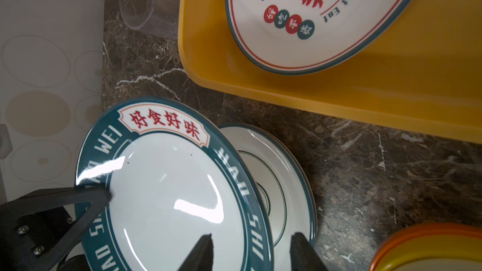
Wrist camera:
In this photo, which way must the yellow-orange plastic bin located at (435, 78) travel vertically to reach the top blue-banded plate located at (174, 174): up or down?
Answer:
down
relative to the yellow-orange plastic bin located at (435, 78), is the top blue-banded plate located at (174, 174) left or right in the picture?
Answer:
left
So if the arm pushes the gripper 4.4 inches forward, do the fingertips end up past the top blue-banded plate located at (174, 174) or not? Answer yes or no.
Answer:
Yes
